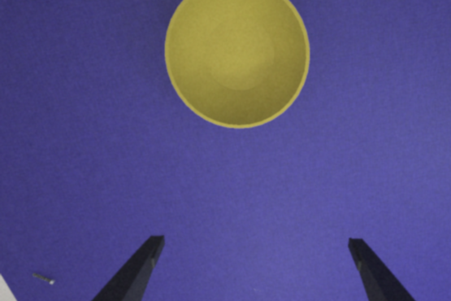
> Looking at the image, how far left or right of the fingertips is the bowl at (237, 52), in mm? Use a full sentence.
With respect to the gripper tips, the lateral displacement of the bowl at (237, 52) is 19 millimetres to the left.
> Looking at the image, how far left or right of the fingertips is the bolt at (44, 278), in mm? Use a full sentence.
With respect to the gripper tips, the lateral displacement of the bolt at (44, 278) is 271 millimetres to the left.
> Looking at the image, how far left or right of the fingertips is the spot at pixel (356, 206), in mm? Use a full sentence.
With respect to the gripper tips, the lateral displacement of the spot at pixel (356, 206) is 114 millimetres to the right.
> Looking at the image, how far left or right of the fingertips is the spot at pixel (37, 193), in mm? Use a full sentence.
With respect to the gripper tips, the lateral displacement of the spot at pixel (37, 193) is 251 millimetres to the left.
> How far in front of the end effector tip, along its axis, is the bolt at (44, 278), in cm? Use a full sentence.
The bolt at (44, 278) lies ahead of the gripper tips, along the gripper axis, by 18.3 centimetres.
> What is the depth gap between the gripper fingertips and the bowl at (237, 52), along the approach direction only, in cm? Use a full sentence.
Along the gripper's pointing direction, the bowl at (237, 52) lies ahead of the fingertips by 18.4 centimetres.
